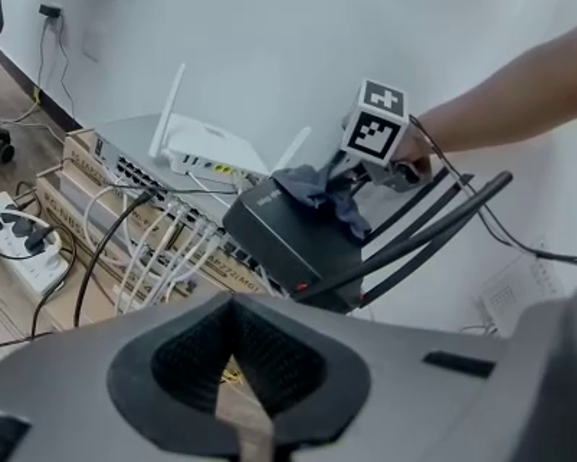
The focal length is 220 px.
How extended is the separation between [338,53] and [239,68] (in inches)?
7.91

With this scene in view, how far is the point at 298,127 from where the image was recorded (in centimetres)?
42.2

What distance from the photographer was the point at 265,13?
0.947 ft

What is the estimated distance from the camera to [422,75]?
33.8 cm

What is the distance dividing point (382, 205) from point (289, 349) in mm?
436

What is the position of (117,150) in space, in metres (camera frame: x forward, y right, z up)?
(0.205, -0.214, 0.096)

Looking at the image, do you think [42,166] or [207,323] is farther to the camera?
[42,166]

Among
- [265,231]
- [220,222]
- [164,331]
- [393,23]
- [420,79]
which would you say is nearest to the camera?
[164,331]

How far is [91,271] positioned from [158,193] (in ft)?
0.403

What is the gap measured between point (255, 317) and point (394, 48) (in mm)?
481

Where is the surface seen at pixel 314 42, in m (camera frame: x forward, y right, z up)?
(0.321, 0.070, 0.345)

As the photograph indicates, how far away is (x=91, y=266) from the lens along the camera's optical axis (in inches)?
6.66

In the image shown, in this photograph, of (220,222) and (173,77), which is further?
(173,77)

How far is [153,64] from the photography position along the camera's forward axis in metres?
0.346

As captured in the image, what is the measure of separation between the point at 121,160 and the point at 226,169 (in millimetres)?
146

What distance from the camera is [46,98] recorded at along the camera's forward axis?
386mm

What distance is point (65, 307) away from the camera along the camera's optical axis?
0.822 feet

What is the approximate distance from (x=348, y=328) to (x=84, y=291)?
254 mm

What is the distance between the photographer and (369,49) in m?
0.322

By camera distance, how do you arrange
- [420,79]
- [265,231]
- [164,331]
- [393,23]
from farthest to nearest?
[420,79], [393,23], [265,231], [164,331]

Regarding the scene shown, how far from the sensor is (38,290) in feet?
0.691

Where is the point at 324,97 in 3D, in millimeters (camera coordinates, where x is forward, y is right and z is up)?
(382, 82, 256)

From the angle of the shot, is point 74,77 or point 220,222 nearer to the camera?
point 220,222
